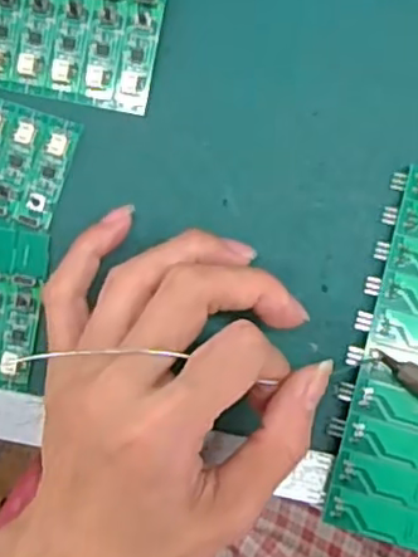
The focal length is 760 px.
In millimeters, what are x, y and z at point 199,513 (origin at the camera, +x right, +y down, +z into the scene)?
(-4, 76, 248)

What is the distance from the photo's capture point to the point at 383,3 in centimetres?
31.1

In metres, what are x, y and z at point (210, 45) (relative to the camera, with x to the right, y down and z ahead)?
(0.000, -0.094, 0.307)

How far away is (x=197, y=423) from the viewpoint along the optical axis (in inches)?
9.21

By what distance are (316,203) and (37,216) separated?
11.1cm

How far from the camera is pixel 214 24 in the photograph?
307mm

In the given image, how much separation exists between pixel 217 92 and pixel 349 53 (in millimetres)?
55

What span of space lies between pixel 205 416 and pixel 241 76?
0.472 feet

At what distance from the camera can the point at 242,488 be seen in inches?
9.83

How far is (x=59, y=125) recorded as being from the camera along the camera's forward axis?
302 millimetres

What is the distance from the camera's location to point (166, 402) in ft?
0.76

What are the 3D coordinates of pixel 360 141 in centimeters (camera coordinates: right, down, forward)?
(5.9, -5.4, 30.6)

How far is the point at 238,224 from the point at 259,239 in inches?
0.40

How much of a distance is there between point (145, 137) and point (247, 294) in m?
0.09

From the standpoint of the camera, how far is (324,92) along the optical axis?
307 millimetres

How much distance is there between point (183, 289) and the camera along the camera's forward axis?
24.4cm

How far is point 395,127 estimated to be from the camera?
30.7cm

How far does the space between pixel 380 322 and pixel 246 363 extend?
3.03 inches
